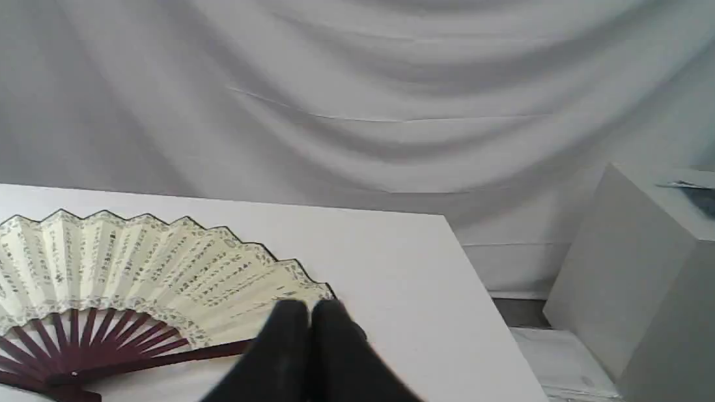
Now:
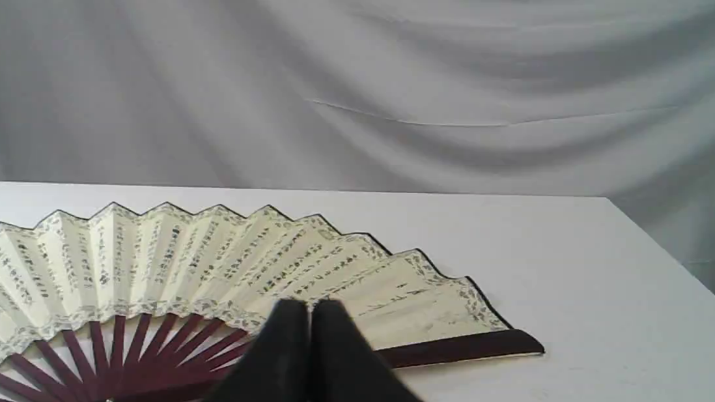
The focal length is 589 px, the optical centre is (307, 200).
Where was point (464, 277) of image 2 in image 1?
[324, 283]
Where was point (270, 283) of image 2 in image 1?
[185, 285]
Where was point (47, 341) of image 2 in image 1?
[22, 326]
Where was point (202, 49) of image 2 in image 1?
[133, 36]
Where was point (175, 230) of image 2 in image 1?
[112, 235]
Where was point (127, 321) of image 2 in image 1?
[79, 312]
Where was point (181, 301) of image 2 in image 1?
[119, 298]
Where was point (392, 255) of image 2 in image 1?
[278, 261]
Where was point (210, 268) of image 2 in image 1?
[140, 270]
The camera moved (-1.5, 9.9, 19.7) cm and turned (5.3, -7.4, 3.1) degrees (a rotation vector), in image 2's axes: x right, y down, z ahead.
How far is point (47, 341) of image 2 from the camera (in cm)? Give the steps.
Same point in image 1: (22, 326)
Lens distortion: small
Corrected for the turn = (22, 326) rotated by (-5.3, 7.4, -3.1) degrees = (113, 389)
Shift in x = 113 − 47 = 66 px
Pixels from centre = 113 − 307 = -194 px
Depth = (focal length × move right − pixels from centre × move ahead) ÷ shift = (589 × (-1.5) − (-194) × 19.7) ÷ 66 = (-883.5 − (-3821.8)) ÷ 66 = 2938.3 ÷ 66 = 44.5 cm
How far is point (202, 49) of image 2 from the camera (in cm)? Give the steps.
Same point in image 1: (133, 36)
Lens distortion: small
Corrected for the turn = (133, 36) rotated by (-5.3, 7.4, -3.1) degrees = (209, 104)
Shift in y = 104 − 49 = 55 px
Pixels from centre = 104 − 200 = -96 px
Depth = (focal length × move down − pixels from centre × move ahead) ÷ shift = (589 × 9.9 − (-96) × 19.7) ÷ 55 = (5831.1 − (-1891.2)) ÷ 55 = 7722.3 ÷ 55 = 140.4 cm
